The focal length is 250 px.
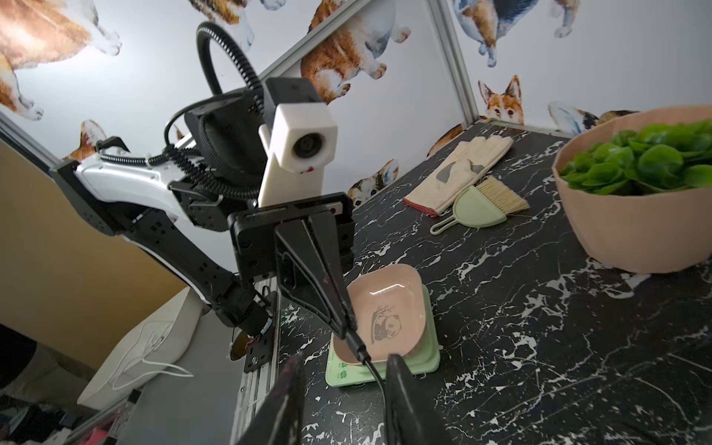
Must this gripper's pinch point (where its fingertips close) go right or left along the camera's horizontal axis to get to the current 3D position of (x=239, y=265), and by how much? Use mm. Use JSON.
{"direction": "left", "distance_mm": 74}

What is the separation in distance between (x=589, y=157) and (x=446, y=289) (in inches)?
9.34

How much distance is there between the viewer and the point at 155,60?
1.985 feet

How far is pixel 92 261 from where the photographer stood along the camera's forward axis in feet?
2.95

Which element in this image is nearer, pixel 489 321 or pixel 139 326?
pixel 489 321

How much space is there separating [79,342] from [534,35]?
1.75 m

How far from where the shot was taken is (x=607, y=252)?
280 mm

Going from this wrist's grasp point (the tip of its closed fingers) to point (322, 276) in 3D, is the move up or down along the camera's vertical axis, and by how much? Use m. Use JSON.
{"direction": "up", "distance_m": 0.021}

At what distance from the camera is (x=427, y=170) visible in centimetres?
69.9

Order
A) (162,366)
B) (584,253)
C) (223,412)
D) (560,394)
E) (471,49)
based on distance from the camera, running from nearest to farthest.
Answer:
(560,394) → (584,253) → (223,412) → (471,49) → (162,366)

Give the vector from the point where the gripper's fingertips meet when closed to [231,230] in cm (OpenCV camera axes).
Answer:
(-7.8, -4.8, 7.4)

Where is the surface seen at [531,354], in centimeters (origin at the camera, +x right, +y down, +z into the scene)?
(21.4, 13.8, 28.5)

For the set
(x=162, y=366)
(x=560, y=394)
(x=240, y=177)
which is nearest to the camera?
(x=240, y=177)

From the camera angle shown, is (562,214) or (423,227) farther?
(423,227)

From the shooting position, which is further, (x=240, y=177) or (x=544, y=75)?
(x=544, y=75)

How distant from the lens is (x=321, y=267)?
0.15m

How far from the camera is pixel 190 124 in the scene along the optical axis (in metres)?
0.21

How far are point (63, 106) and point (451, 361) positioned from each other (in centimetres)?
98.8

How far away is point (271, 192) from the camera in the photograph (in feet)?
0.57

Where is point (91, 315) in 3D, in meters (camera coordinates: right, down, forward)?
(-1.008, 0.332, 0.986)

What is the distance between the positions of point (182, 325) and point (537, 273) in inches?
35.11

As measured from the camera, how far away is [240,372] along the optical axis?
1.787 feet

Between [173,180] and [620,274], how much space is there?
1.744ft

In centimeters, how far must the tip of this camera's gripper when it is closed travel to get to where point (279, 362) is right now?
47.8

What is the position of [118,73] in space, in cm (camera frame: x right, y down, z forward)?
(-55.0, -34.6, 60.3)

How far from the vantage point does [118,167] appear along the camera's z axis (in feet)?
1.04

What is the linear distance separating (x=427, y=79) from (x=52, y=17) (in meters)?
0.90
